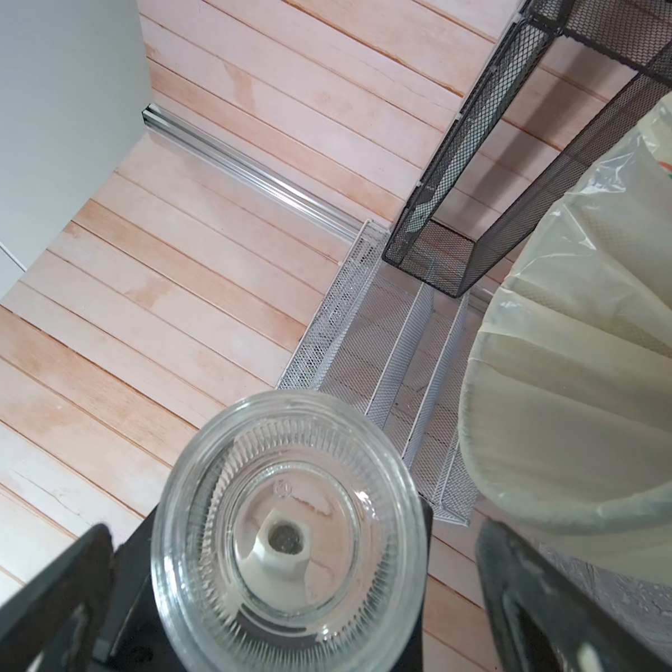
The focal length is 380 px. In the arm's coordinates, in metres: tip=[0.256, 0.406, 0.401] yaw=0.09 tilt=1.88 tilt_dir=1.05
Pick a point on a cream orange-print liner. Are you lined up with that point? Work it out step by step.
Cream orange-print liner: at (628, 378)
Going straight down, the gripper lands at: (412, 617)
Offset right in the image ~ 0.175 m
Offset up in the image ~ 0.188 m
Image right, in the arm's axes = (cos(yaw), sin(yaw)) = (cos(0.09), sin(0.09)) = (0.996, 0.090)
Image up, in the arm's axes = (-sin(yaw), cos(yaw)) = (-0.090, 0.996)
Move = offset right * image right + offset up * image up = 0.175 * (0.996, 0.090) + 0.188 * (-0.090, 0.996) = (0.157, 0.203) m
Goal = tip + move = (0.256, 0.406) + (0.157, 0.203) = (0.413, 0.609) m
Length of the move = sqrt(0.157**2 + 0.203**2) = 0.257 m
Lined up (within 0.02 m)? 0.257 >= 0.02, so no
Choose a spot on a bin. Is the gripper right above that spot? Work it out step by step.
Bin: at (572, 513)
Going straight down, the gripper lands at: (412, 617)
Offset right in the image ~ 0.049 m
Offset up in the image ~ 0.060 m
Image right, in the arm's axes = (cos(yaw), sin(yaw)) = (cos(0.09), sin(0.09)) = (0.996, 0.090)
Image up, in the arm's axes = (-sin(yaw), cos(yaw)) = (-0.090, 0.996)
Move = offset right * image right + offset up * image up = 0.049 * (0.996, 0.090) + 0.060 * (-0.090, 0.996) = (0.043, 0.064) m
Goal = tip + move = (0.256, 0.406) + (0.043, 0.064) = (0.299, 0.470) m
Length of the move = sqrt(0.043**2 + 0.064**2) = 0.077 m
Lined up (within 0.02 m)? 0.077 >= 0.02, so no
